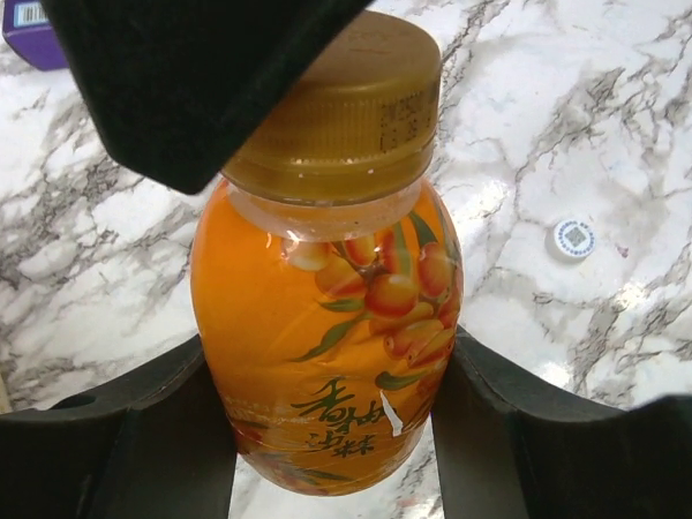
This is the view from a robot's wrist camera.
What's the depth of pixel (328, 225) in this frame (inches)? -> 2.9
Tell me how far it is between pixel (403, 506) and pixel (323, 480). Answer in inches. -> 7.3
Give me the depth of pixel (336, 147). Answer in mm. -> 65
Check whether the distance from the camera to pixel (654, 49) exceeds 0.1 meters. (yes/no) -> Yes
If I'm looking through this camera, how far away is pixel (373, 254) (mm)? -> 78
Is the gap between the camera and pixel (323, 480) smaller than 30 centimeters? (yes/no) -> Yes
